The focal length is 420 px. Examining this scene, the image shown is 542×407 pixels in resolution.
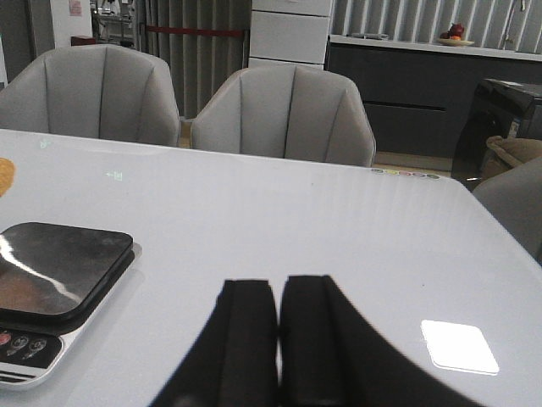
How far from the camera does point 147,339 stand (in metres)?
0.365

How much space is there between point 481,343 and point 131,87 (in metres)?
1.041

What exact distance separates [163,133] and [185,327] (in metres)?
0.783

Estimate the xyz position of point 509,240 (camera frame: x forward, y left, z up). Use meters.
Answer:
(0.607, -0.348, -0.067)

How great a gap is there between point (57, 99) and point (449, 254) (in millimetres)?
1063

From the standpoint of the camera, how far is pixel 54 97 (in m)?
1.144

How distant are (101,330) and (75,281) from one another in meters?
0.049

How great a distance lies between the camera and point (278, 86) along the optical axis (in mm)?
1158

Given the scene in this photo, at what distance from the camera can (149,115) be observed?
111.3cm

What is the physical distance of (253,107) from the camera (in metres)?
1.147

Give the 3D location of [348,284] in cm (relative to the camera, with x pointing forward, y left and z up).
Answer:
(47.1, -9.0, -10.2)

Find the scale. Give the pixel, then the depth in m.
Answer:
(50, 271), 0.385 m

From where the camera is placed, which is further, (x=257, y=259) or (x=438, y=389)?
(x=257, y=259)

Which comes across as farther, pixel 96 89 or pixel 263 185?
pixel 96 89

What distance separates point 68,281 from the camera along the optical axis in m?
0.372

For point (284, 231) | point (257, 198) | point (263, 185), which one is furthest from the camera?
point (263, 185)

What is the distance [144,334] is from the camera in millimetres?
370

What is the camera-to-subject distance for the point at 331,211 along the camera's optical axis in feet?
2.137
